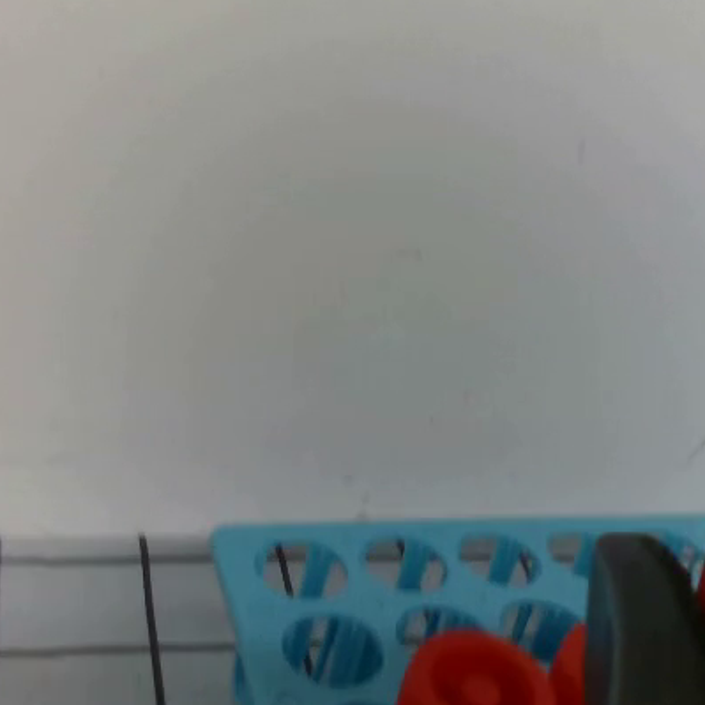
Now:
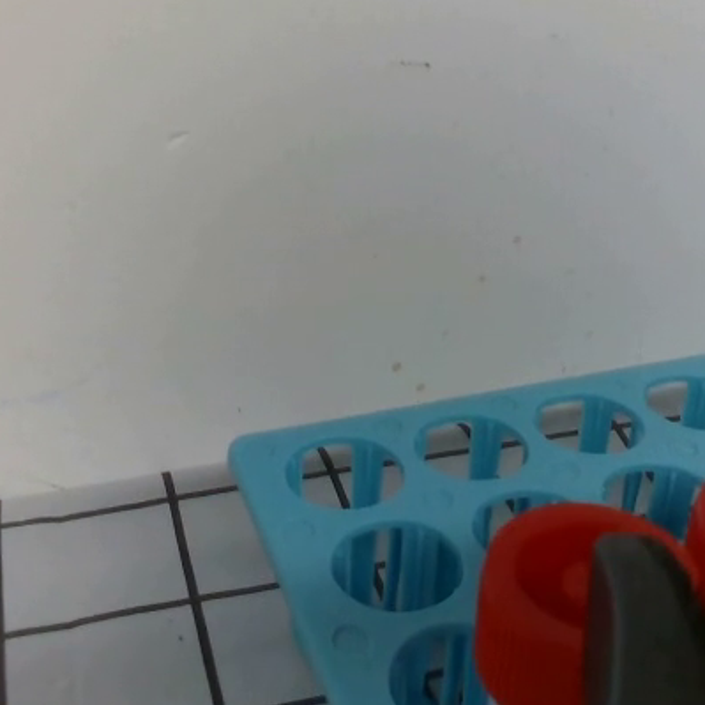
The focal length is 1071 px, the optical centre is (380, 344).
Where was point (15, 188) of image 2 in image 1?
[76, 292]
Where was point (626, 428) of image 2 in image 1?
[529, 564]
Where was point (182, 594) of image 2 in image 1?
[145, 642]
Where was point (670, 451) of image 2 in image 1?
[559, 591]
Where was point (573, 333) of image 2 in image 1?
[501, 473]
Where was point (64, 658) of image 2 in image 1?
[42, 681]
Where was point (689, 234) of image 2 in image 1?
[607, 409]
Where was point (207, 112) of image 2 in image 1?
[240, 258]
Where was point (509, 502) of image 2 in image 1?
[426, 612]
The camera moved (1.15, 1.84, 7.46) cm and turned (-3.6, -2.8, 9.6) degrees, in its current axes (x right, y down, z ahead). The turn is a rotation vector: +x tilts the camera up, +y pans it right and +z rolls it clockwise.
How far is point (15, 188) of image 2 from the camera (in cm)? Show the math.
Same point in image 1: (76, 292)
Lens distortion: small
Without the rotation = (76, 292) rotated by (3.6, 2.8, -9.6) degrees = (121, 272)
Parallax in x = 121 - 15 = 106 px
Pixels from centre = 121 - 380 = -259 px
Depth = (focal length * move right - pixels from centre * move ahead) / parallax = (1071 * 1.15 - (-259) * 7.46) / 106 = (1231.65 - (-1932.14)) / 106 = 3163.79 / 106 = 29.8 cm
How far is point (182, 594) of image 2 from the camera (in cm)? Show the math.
Same point in image 1: (145, 642)
Lens distortion: small
Without the rotation = (145, 642) rotated by (3.6, 2.8, -9.6) degrees = (248, 598)
Parallax in x = 248 - 182 = 66 px
Pixels from centre = 248 - 380 = -132 px
Depth = (focal length * move right - pixels from centre * move ahead) / parallax = (1071 * 1.15 - (-132) * 7.46) / 66 = (1231.65 - (-984.72)) / 66 = 2216.37 / 66 = 33.6 cm
